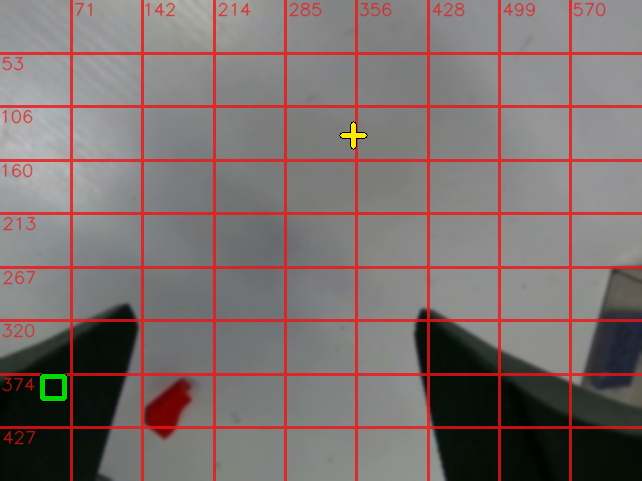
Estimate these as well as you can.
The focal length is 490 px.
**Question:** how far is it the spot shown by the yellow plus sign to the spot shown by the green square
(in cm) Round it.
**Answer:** 22

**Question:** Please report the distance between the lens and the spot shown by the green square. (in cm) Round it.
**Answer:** 10

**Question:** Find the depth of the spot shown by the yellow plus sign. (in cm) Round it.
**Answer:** 28

